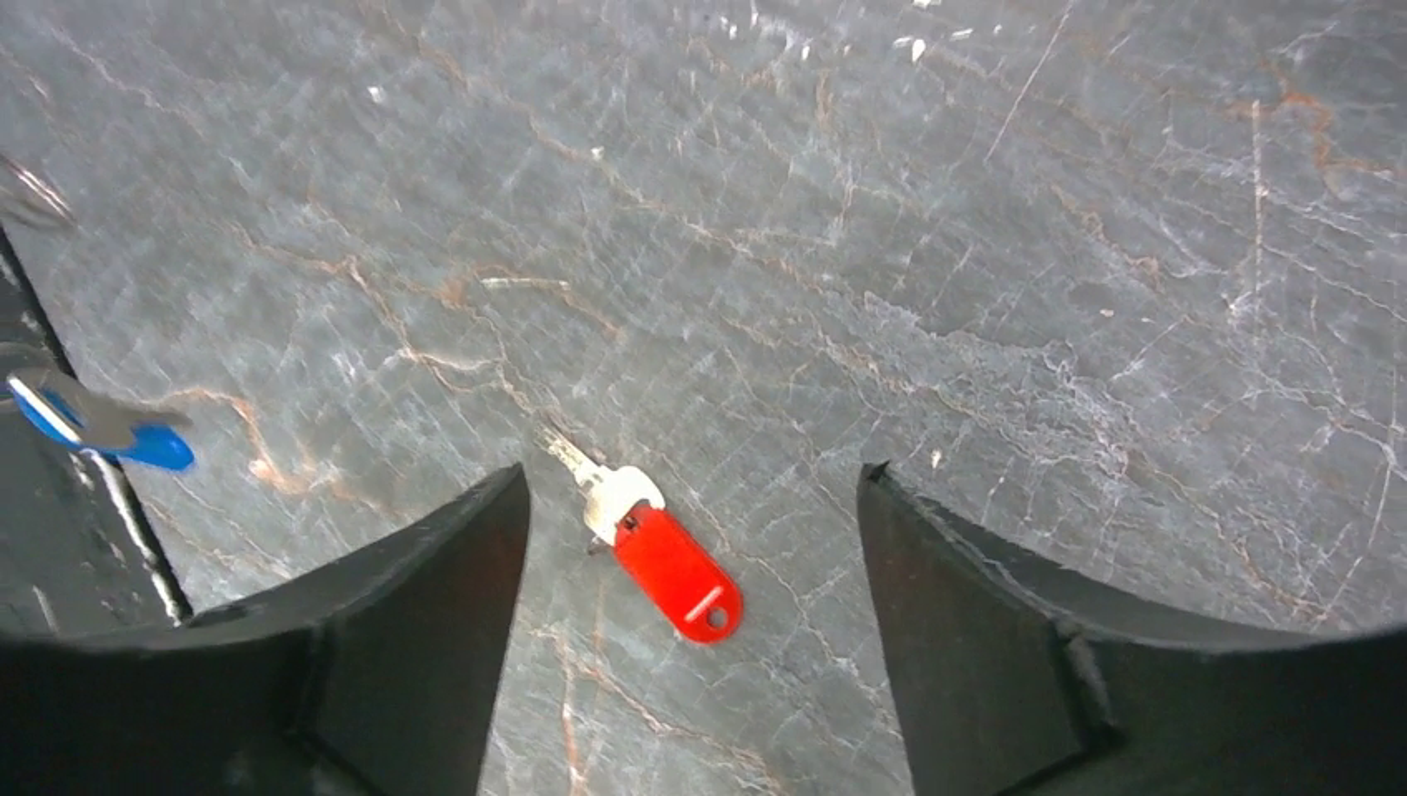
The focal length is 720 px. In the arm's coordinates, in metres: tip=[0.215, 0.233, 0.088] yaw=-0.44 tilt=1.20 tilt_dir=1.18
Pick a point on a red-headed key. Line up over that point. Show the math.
Red-headed key: pixel (691, 589)
Spot straight below the gripper: (727, 532)
Gap right in the picture ≈ -0.010 m
Gap up in the picture ≈ -0.018 m
Picture right, in the arm's axes = (cos(yaw), sin(yaw)) = (cos(-0.44), sin(-0.44)) = (0.905, -0.426)
Picture up, in the arm's axes = (-sin(yaw), cos(yaw)) = (0.426, 0.905)
Move = gap right × picture right + gap up × picture up = -0.010 × (0.905, -0.426) + (-0.018) × (0.426, 0.905) = (-0.017, -0.012) m
New position = tip + move = (0.215, 0.233) + (-0.017, -0.012) = (0.198, 0.221) m
Length of the move = √((-0.017)² + (-0.012)²) = 0.021 m
Lined up already (within 0.02 m)? 0.021 ≥ 0.02, so no
